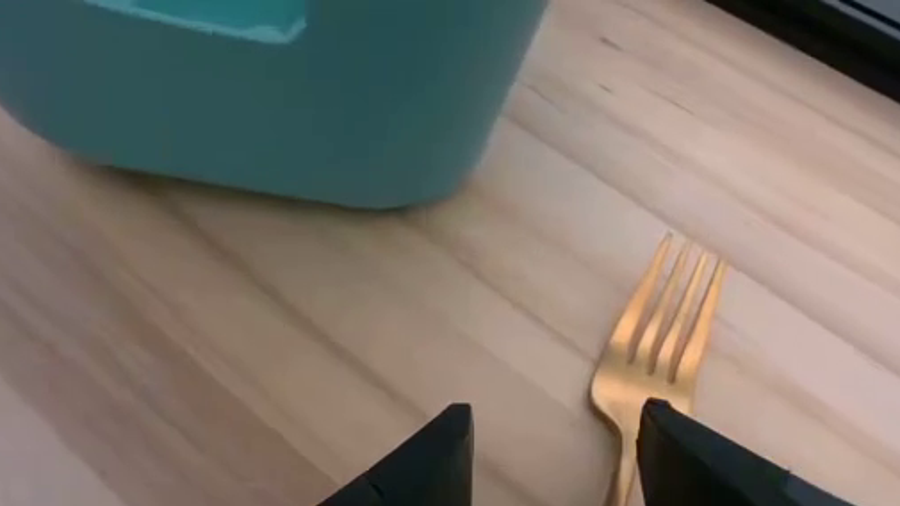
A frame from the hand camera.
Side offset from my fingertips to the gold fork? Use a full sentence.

The lateral move that lines the hand up with the gold fork is 2.5 cm right.

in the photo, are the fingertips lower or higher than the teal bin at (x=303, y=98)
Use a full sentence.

In the photo, the fingertips appear lower than the teal bin at (x=303, y=98).

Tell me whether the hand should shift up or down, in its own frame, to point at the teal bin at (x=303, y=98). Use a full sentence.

To aim directly at the teal bin at (x=303, y=98), the end effector must shift, in its own frame, up.

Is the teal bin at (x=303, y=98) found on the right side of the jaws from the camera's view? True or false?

false

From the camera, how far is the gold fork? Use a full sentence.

Seen from the camera, the gold fork lies at a depth of 14.3 cm.

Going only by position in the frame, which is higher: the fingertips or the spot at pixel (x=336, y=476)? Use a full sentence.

In the frame, the fingertips appear higher than the spot at pixel (x=336, y=476).

